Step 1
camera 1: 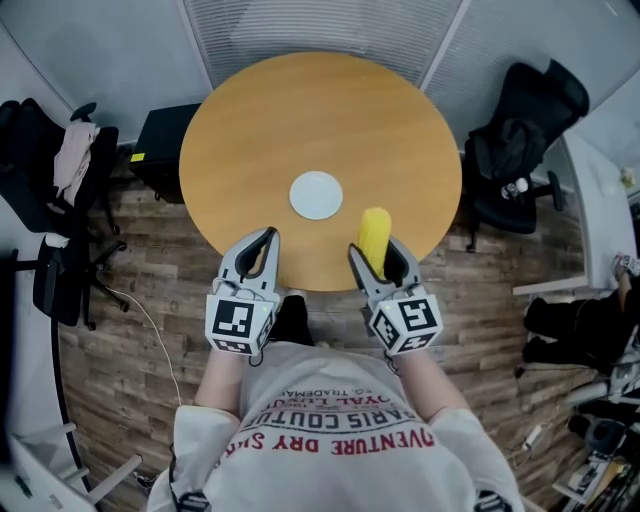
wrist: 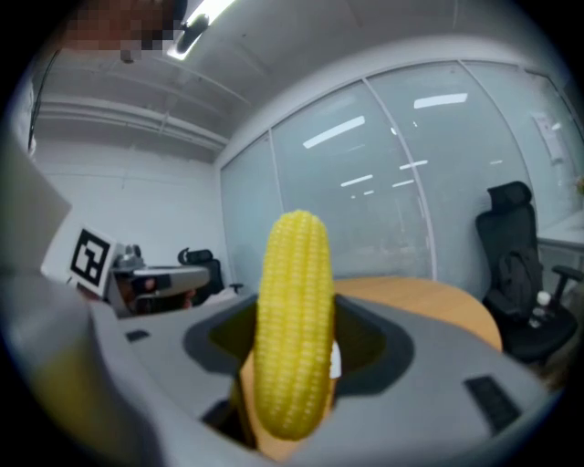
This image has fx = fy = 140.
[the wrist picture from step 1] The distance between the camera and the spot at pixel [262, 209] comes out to 142 cm.
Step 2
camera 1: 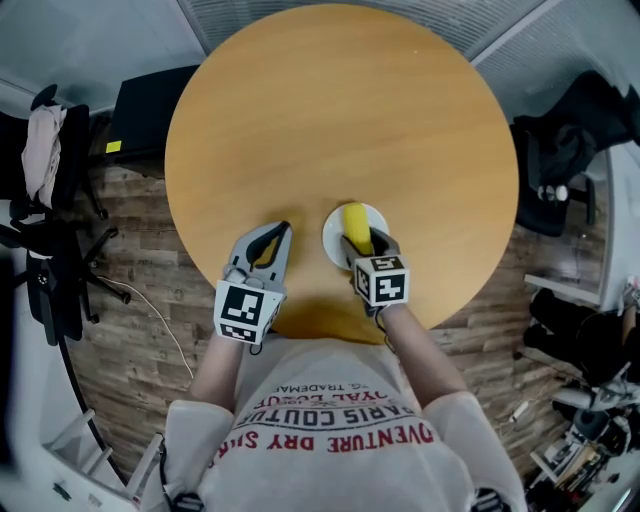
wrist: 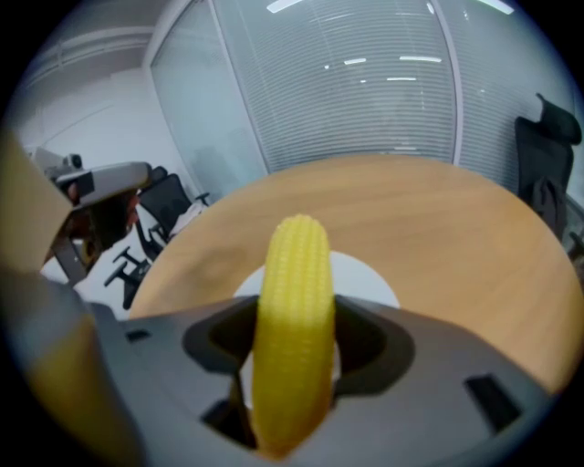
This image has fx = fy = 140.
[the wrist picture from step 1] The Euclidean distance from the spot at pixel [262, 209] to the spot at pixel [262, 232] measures 24 cm.
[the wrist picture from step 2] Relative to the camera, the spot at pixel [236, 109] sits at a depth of 66 cm.
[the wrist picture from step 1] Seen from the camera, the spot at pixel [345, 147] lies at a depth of 92 cm.
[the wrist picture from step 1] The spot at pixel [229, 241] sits 180 cm from the camera.
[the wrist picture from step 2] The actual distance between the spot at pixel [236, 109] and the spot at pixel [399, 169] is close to 95 cm.
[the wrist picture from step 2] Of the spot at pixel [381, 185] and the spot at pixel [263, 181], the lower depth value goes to the spot at pixel [381, 185].
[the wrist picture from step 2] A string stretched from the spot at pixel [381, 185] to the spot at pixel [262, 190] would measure 36 cm.
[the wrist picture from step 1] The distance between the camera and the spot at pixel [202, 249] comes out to 165 cm.
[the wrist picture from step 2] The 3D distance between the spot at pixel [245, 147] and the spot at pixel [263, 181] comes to 51 cm.
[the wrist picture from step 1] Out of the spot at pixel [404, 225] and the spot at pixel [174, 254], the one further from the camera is the spot at pixel [174, 254].
